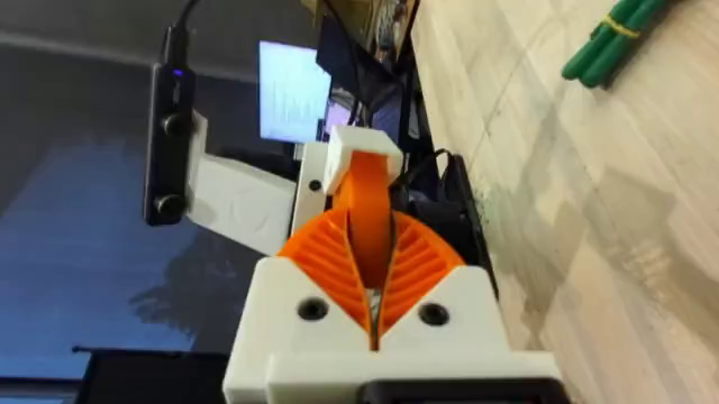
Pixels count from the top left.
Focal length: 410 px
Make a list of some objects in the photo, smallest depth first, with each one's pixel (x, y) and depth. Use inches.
- computer monitor: [337, 113]; 69.0 in
- computer monitor: [294, 91]; 70.5 in

